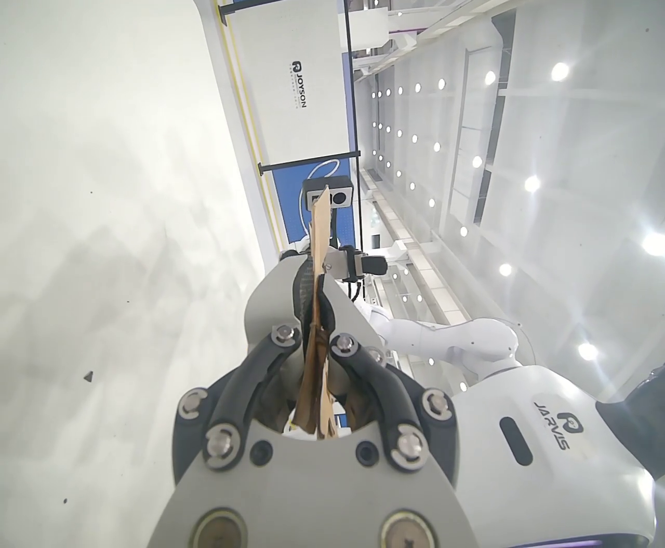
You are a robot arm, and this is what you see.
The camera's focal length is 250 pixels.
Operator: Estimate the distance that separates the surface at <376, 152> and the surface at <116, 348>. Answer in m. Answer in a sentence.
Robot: From the surface at <376, 152> to the surface at <116, 348> it is 8.56 meters.
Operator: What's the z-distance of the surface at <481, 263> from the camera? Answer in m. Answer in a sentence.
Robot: Measured from the camera, the surface at <481, 263> is 5.08 meters away.
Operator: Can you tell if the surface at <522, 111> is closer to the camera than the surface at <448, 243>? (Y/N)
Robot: Y.
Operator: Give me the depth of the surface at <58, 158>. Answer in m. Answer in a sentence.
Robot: The surface at <58, 158> has a depth from the camera of 0.17 meters.
